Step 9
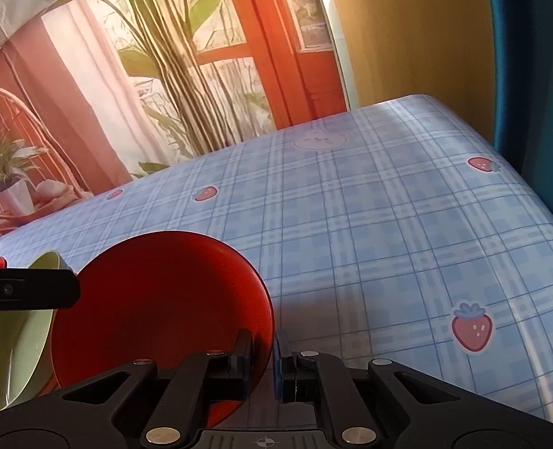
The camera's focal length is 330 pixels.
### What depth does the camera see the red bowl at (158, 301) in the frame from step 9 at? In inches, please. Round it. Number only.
7

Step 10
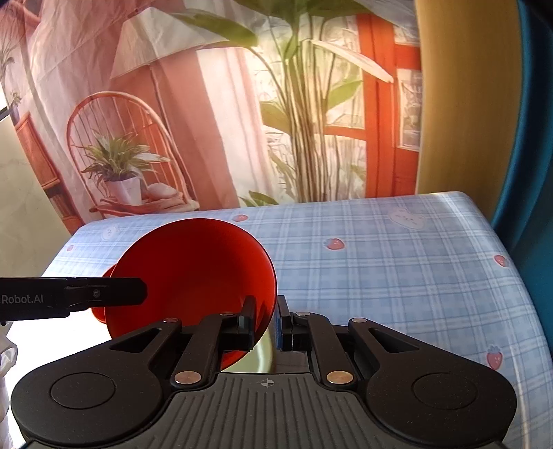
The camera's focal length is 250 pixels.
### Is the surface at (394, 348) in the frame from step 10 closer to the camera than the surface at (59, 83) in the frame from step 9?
Yep.

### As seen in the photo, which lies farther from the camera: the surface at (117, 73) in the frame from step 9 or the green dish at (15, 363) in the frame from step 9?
surface at (117, 73) in the frame from step 9

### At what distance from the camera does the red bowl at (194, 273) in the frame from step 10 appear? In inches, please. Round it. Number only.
8

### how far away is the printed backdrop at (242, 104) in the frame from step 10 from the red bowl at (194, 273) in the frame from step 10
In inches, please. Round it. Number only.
15

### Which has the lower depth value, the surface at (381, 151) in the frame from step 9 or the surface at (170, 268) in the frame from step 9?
surface at (170, 268) in the frame from step 9

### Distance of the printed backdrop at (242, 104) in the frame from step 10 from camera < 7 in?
Nope.

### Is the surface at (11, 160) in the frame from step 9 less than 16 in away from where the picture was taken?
Nope.

